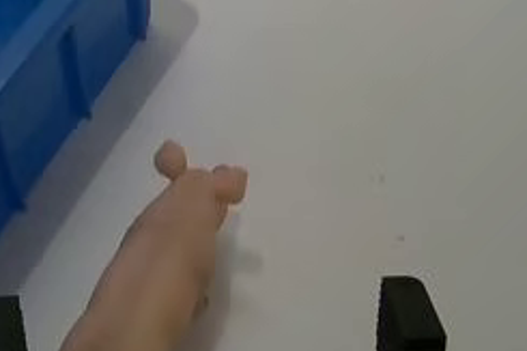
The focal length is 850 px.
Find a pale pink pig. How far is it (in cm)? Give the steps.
Position in the image: (138, 311)
Opposite edges: (97, 284), (196, 322)
Size in the image = √((196 − 97)² + (322 − 284)²) = 106 px
True size ≈ 3.1 cm
Depth = focal length × true size / size in the image = 850 × 3.1 / 106 = 24.9 cm
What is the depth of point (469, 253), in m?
0.297
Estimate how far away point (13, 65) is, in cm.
26.2
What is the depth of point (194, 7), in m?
0.383
